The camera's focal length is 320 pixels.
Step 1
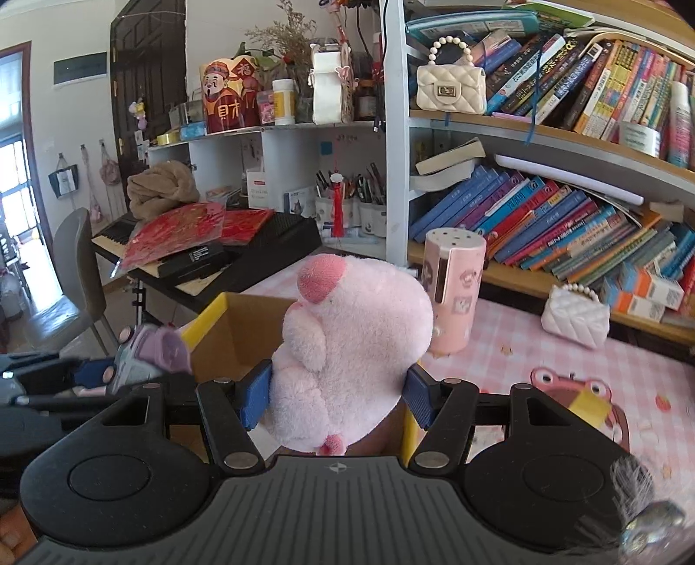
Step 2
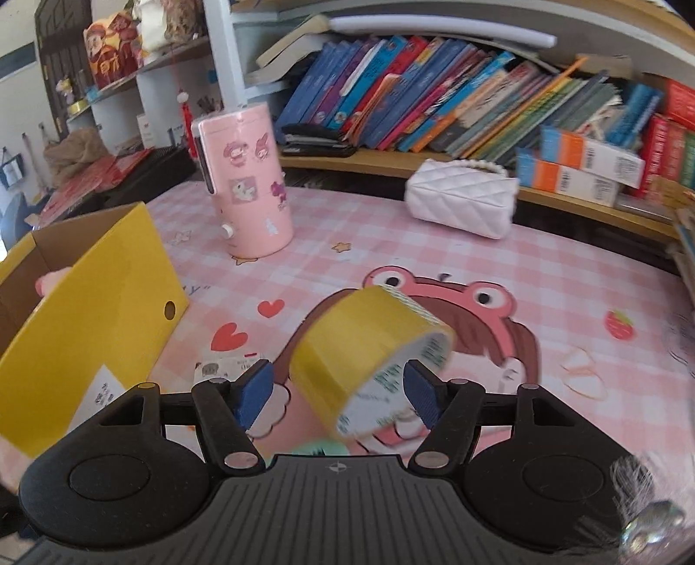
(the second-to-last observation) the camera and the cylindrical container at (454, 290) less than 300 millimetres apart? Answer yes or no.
No
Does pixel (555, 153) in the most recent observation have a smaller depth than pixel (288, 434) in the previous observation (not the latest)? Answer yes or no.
No
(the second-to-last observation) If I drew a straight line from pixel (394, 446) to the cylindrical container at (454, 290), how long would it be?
206 millimetres
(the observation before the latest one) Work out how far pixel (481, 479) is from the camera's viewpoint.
48 millimetres
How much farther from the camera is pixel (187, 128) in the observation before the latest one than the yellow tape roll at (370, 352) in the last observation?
846 millimetres
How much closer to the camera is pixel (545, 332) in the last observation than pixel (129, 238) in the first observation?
611 millimetres
